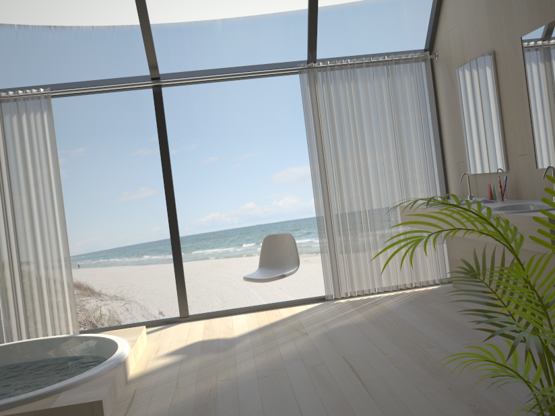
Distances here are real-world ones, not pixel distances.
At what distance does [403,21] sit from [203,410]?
13.7 m

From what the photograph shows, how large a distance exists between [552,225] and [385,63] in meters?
3.92

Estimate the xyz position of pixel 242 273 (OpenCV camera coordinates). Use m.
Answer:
(-0.89, 1.70, 15.57)

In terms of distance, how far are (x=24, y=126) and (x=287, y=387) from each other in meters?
3.20

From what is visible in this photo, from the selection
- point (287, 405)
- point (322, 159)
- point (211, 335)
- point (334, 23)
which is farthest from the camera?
point (334, 23)

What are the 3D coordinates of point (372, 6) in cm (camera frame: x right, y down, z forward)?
(243, -517, 1503)

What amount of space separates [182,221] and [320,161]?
415 inches

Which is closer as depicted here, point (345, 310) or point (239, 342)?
point (239, 342)

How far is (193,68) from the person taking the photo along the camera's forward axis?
1530cm

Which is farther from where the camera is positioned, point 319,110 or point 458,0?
point 319,110

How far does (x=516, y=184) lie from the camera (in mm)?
4110

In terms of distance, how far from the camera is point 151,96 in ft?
49.7

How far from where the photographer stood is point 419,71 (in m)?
5.24

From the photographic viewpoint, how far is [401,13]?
14.9m

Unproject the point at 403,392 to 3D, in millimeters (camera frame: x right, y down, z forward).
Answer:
(615, 899, 2933)

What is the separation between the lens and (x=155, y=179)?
598 inches

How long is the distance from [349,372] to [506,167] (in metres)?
1.93

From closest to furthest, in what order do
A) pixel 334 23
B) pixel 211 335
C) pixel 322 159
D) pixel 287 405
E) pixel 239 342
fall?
1. pixel 287 405
2. pixel 239 342
3. pixel 211 335
4. pixel 322 159
5. pixel 334 23

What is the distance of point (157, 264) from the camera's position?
15214 millimetres

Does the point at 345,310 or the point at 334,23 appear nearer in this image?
the point at 345,310

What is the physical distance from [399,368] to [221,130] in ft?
41.5

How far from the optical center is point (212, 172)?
1542 cm

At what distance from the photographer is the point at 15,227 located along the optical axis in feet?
16.3
